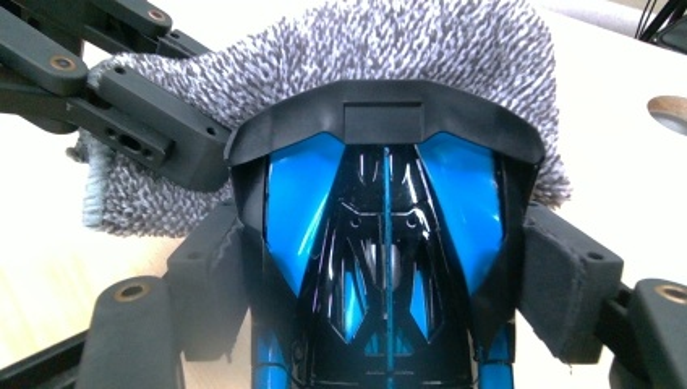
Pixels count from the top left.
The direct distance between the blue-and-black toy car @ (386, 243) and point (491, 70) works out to 2.3 inches.
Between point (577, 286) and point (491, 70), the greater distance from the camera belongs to point (491, 70).
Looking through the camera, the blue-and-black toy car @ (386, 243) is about 3.0 inches away.
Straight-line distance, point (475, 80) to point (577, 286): 2.3 inches.
